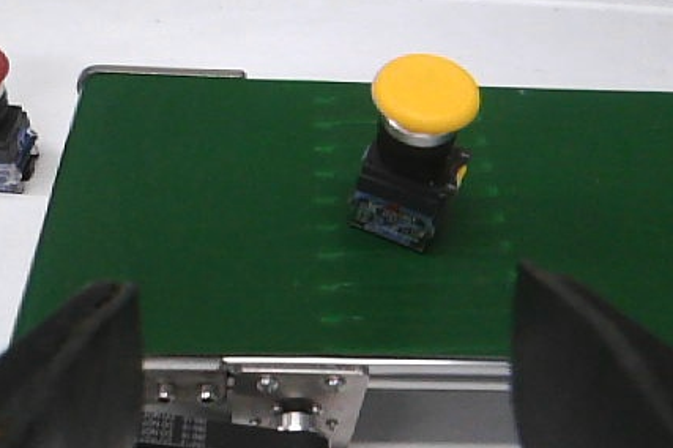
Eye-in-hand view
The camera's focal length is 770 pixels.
So which is further, the yellow button at (x=424, y=92) or the green conveyor belt?
Answer: green conveyor belt
Can I get the width of the yellow button at (x=424, y=92)? (Unit: m) Leave out the unit.
Answer: 0.038
